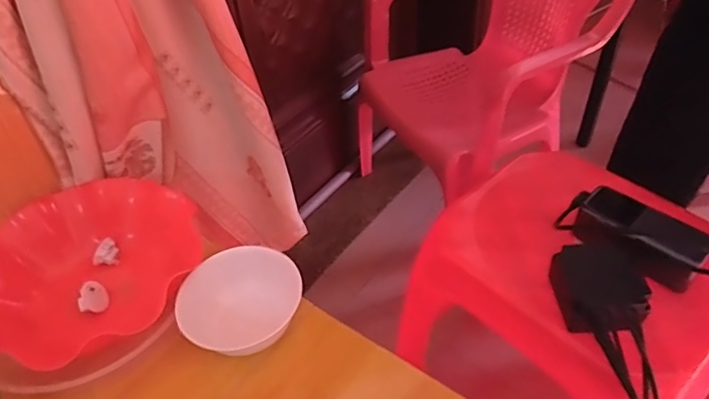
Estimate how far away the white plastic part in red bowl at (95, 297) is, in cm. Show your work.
Endpoints: (76, 300), (110, 300)
Real size ≈ 3.4 cm
Apparent size = 110 − 76 = 34 px
Focal length ≈ 530 px
Depth = focal length × real size / apparent size = 530 × 3.4 / 34 = 53.0 cm
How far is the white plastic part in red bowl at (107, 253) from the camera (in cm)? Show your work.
Endpoints: (106, 237), (106, 265)
Real size ≈ 3.1 cm
Apparent size = 265 − 237 = 28 px
Depth = focal length × real size / apparent size = 530 × 3.1 / 28 = 58.7 cm
